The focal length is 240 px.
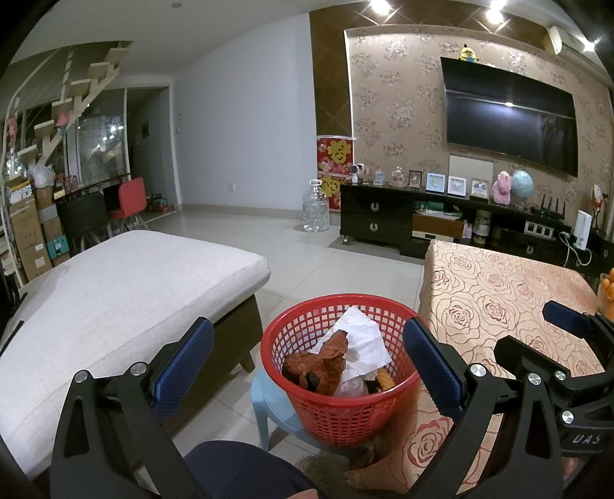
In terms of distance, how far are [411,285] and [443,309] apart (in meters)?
0.868

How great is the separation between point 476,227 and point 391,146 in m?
0.905

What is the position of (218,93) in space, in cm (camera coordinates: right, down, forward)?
(-107.2, -194.6, 222.7)

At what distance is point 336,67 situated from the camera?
5.080 ft

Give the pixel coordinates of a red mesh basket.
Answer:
(338, 407)

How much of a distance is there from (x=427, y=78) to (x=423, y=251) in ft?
4.462

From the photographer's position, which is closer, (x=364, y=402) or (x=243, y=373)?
(x=364, y=402)

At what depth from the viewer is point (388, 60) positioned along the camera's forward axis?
1344 mm

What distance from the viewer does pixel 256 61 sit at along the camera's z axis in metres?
1.849

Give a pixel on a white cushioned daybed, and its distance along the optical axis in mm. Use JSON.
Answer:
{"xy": [114, 291], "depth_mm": 418}

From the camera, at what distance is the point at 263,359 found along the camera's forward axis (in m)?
0.245

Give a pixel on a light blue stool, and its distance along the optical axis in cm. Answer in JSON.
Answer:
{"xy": [268, 399], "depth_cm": 36.7}

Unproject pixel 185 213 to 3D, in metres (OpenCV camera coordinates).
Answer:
(-1.729, -0.602, 3.030)

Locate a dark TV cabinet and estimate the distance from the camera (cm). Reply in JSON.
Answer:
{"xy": [408, 220], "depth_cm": 143.8}

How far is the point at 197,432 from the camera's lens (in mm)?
497

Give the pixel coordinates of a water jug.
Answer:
[315,207]

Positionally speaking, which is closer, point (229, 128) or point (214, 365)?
point (214, 365)

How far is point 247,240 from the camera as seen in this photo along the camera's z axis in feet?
6.278

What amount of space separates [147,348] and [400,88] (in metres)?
2.097

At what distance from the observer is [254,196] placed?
254.3cm

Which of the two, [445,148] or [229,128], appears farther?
[229,128]

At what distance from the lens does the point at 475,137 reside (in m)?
1.208
